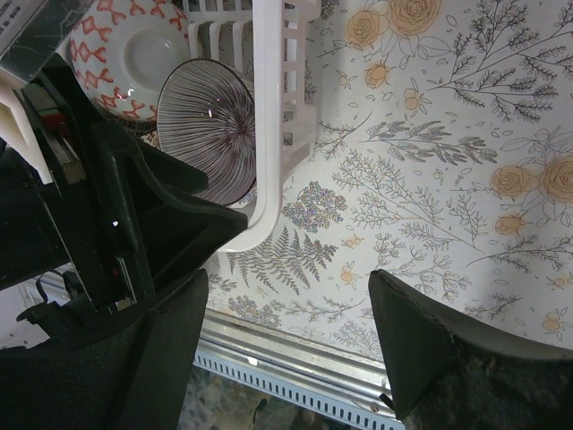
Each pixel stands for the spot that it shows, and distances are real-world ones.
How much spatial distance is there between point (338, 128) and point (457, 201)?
0.418 feet

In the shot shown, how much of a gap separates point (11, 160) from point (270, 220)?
0.136 metres

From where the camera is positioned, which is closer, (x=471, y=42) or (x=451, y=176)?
(x=471, y=42)

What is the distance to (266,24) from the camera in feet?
0.591

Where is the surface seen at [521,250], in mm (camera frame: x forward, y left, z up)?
(308, -206, -27)

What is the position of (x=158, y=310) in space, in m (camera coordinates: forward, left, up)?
(0.093, 0.035, -0.024)

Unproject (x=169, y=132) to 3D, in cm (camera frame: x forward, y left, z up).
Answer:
(30.9, 10.6, 7.7)

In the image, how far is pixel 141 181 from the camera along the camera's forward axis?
0.147 m

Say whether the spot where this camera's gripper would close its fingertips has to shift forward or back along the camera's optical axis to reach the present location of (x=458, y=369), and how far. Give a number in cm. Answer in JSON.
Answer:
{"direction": "back", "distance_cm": 8.0}

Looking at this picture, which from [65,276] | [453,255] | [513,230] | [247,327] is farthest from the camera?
[65,276]

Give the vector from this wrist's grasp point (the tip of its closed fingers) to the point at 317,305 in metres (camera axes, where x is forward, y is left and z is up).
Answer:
(0.281, -0.035, -0.087)

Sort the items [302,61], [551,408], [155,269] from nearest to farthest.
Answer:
[551,408]
[155,269]
[302,61]

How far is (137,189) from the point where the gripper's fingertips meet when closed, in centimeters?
7.2

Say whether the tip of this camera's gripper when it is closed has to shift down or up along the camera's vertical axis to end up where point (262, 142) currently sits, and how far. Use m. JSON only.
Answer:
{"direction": "up", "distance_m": 0.064}

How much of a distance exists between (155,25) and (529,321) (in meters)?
0.424

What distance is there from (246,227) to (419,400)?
16.4 centimetres

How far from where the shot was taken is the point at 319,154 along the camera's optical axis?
13.98 inches

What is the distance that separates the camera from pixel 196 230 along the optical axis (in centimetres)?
19.9

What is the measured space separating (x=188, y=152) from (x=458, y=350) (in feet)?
0.964

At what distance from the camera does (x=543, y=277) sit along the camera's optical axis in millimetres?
309

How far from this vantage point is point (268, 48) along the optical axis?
7.27 inches

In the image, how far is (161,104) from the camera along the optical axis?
29.3 centimetres

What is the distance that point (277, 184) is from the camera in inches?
8.51

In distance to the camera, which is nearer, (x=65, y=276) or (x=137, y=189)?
(x=137, y=189)

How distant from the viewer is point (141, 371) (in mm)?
81

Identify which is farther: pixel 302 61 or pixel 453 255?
pixel 453 255

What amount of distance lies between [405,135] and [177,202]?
0.224 m
